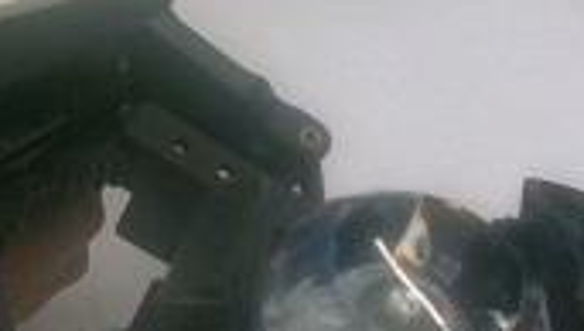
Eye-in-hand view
What distance is there between the crystal knob at pixel (401, 322) and pixel (121, 148) (metres)? Answer: 0.092m
Let me know the depth of the crystal knob at pixel (401, 322). Give it in metres. Answer: 0.081m
Is it pixel (110, 274) or pixel (145, 223) that's farther from the camera? Answer: pixel (110, 274)
Where along the depth axis is pixel (527, 29), counting from the camera (metres)? Answer: 0.438m
Give an estimate of the distance between pixel (162, 162) and pixel (35, 151). Give it in metres. Answer: 0.026m
What's the depth to pixel (46, 274) (metres)? Answer: 0.176m
how far is pixel (145, 223) from pixel (110, 274) in real life
Give it in metres. Answer: 0.103m
